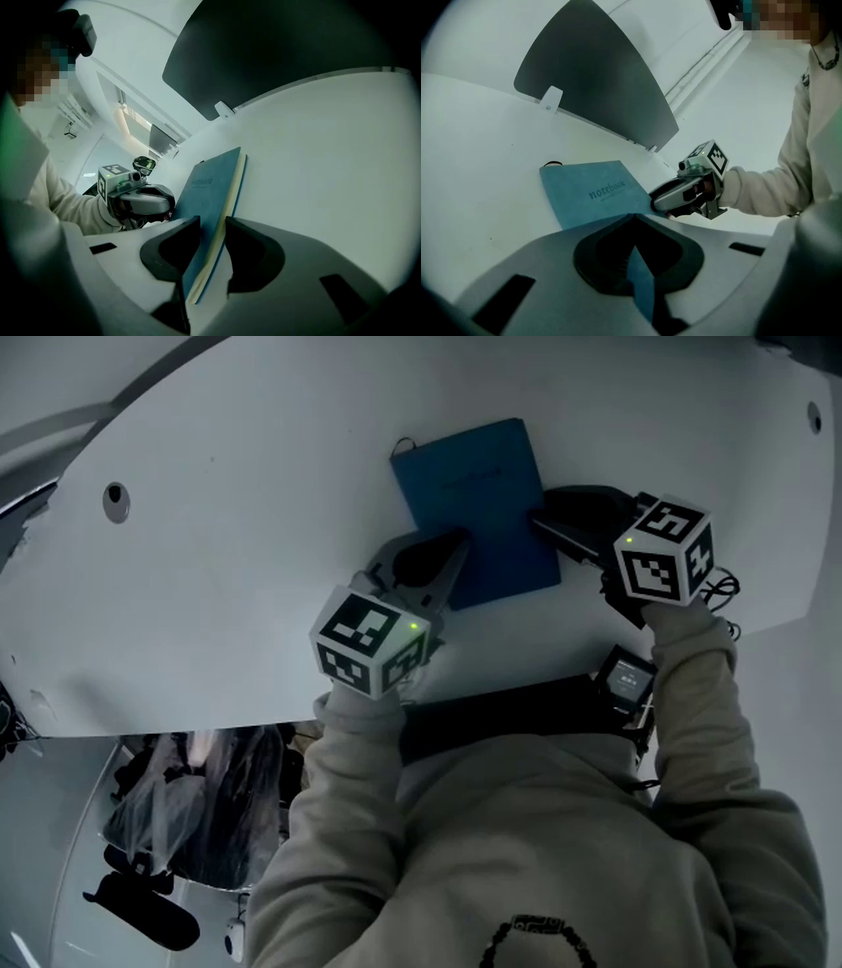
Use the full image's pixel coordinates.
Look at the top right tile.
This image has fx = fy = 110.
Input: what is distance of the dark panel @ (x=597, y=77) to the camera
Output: 20.8 centimeters
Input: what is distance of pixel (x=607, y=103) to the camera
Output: 28.4 centimeters
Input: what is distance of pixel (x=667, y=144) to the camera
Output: 81.4 centimeters
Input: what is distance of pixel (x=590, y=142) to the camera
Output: 24.2 centimeters
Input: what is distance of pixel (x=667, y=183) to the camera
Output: 22.5 centimeters
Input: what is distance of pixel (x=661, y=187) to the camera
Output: 22.1 centimeters
